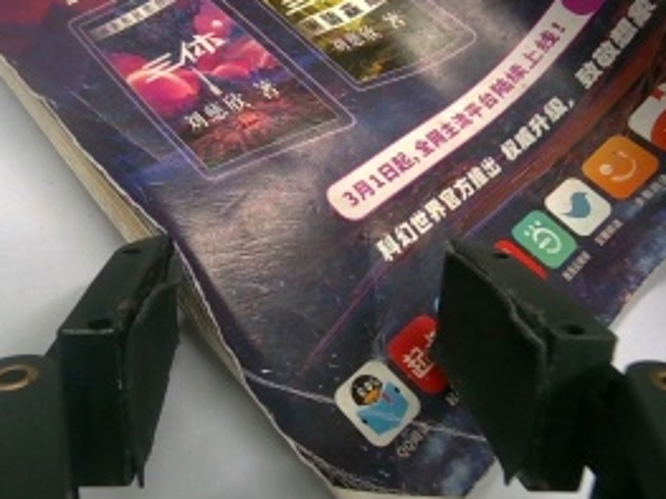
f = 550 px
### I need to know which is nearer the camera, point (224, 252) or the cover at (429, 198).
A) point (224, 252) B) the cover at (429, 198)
A

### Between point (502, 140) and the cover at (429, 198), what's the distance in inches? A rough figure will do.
1 inch.

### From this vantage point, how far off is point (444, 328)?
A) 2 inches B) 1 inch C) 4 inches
C

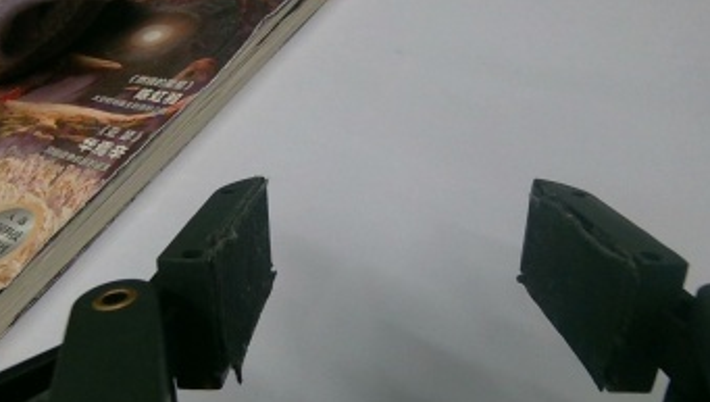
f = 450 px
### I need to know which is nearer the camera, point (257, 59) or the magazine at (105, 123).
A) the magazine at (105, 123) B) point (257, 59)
A

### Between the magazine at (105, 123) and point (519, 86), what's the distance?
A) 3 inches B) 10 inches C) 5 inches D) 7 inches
D

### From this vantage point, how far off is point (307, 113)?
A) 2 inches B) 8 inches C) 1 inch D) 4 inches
B

